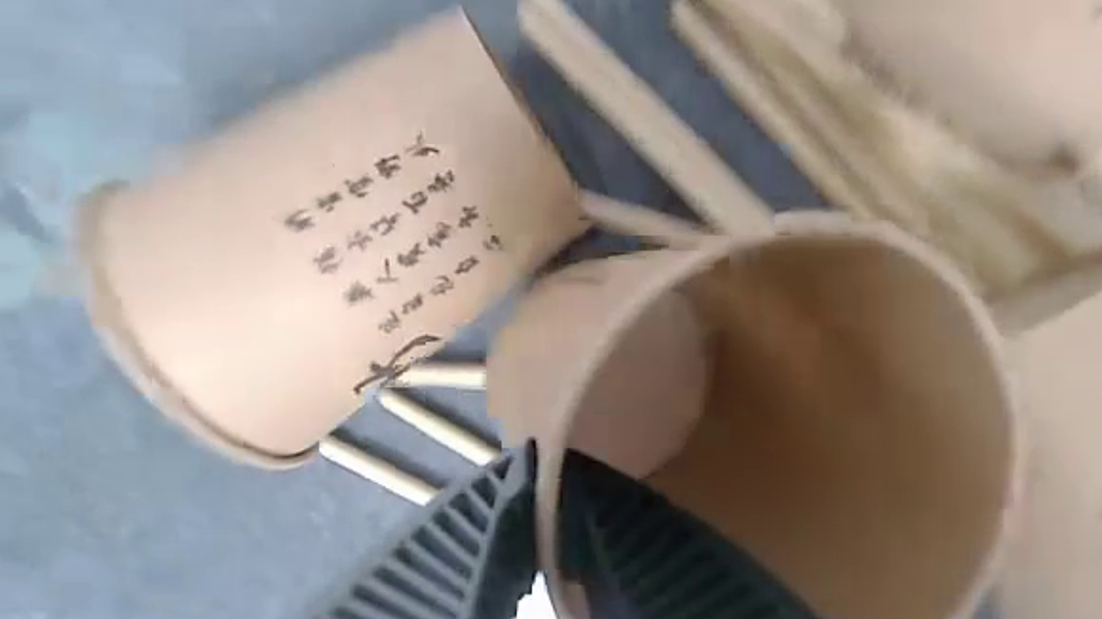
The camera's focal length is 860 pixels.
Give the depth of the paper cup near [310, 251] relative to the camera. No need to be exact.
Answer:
6 inches, roughly.
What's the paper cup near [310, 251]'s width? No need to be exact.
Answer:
My estimate is 2 inches.
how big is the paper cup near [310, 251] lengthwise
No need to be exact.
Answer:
Approximately 3 inches.
